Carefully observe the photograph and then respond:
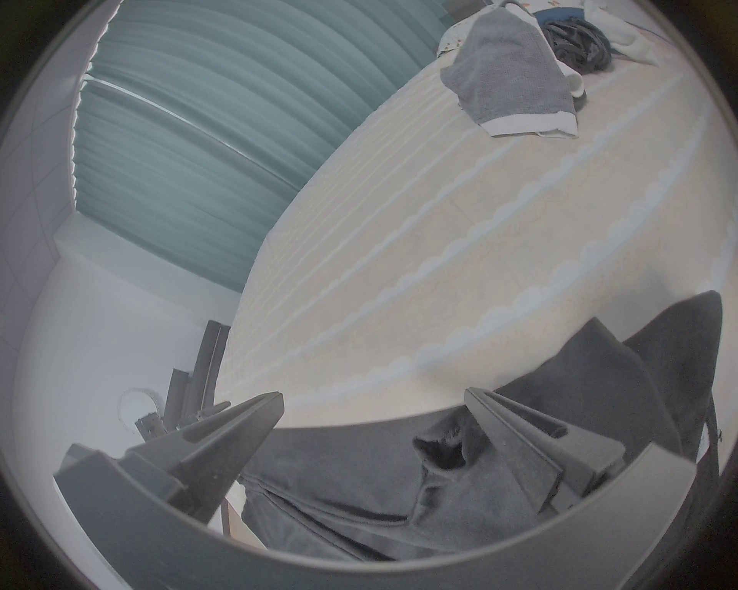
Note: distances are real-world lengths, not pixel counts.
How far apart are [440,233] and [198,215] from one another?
2101 millimetres

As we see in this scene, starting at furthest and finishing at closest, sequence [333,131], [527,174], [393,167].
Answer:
[333,131]
[393,167]
[527,174]

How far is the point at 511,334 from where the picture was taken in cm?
11.3

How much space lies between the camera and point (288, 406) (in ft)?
0.866

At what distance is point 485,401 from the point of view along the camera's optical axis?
0.073 m

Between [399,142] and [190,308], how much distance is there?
2.512 meters

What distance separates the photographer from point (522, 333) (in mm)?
108

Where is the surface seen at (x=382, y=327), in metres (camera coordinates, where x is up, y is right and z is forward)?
(-0.032, 0.013, 0.199)

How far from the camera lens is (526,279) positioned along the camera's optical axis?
11.8cm

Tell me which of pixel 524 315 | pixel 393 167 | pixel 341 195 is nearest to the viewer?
pixel 524 315

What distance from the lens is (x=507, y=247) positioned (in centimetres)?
13.5

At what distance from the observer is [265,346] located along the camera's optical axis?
42.4 centimetres

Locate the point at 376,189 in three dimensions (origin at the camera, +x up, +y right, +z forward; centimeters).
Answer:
(18.9, 1.4, 33.2)

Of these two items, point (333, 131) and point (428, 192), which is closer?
point (428, 192)

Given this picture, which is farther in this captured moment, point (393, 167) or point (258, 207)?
point (258, 207)

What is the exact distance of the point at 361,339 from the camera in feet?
0.697

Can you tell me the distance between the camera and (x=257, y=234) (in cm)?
168.7

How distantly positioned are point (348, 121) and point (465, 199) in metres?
1.354

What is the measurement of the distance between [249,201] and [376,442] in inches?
72.24

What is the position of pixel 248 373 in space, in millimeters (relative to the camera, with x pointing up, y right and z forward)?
(-206, -318, 459)

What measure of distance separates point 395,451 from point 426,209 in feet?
0.788

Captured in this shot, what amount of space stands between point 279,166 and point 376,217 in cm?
140.5

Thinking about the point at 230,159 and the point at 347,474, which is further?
the point at 230,159
